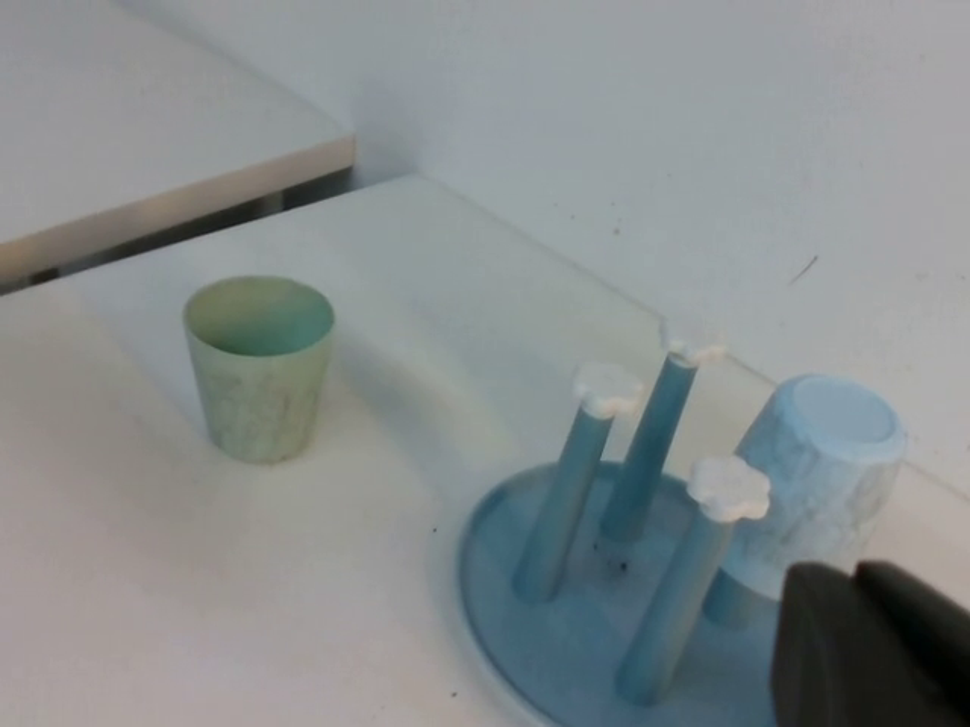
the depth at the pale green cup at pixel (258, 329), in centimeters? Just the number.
52.2

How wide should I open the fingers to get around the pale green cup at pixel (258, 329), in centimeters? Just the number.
6.7

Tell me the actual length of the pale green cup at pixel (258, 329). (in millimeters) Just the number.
104

